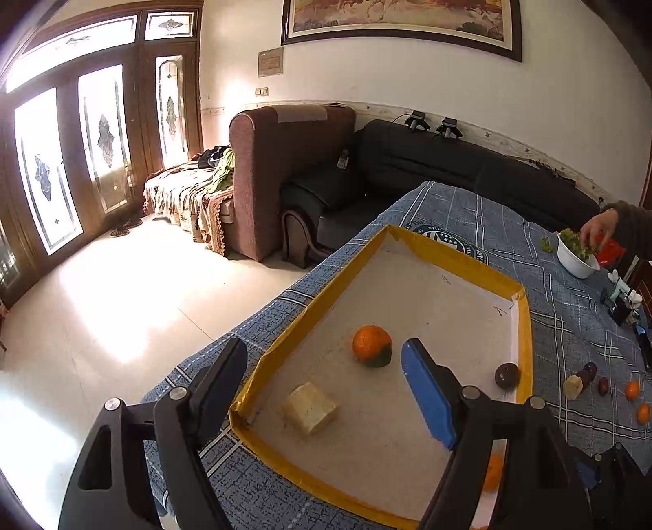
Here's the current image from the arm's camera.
hey which is further back, the surface at [196, 323] or the surface at [347, 334]
surface at [196, 323]
Please give distance of the surface at [127, 216] from the surface at [201, 180]. Give it in m. Just the number.
1.29
Checking: how far is the surface at [127, 216] from my camera right now? Give it in m. Just the number.
2.07
Find the depth of the surface at [282, 287]. Give it in m. Just the number.
1.42
The surface at [289, 432] — depth? Give it in m. Just the number.
0.17
What's the distance from my viewpoint to the surface at [201, 180]? Give it in m. Just the number.
1.67
Please estimate how far the surface at [282, 287] lies from the surface at [196, 323]. Give it in m. Just the number.
0.53
Distance of the surface at [137, 260] from the lens? Give it in m. Just the number.
1.53
